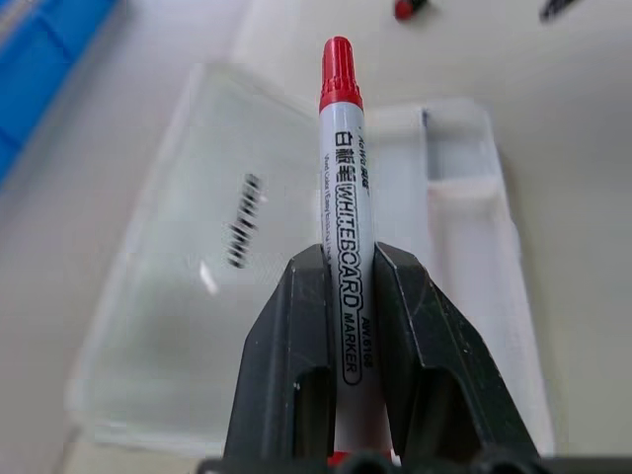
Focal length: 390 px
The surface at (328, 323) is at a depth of 7 centimetres.
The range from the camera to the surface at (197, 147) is 18 centimetres.
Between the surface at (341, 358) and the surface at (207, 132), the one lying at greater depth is the surface at (207, 132).
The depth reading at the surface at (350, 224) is 9 centimetres.
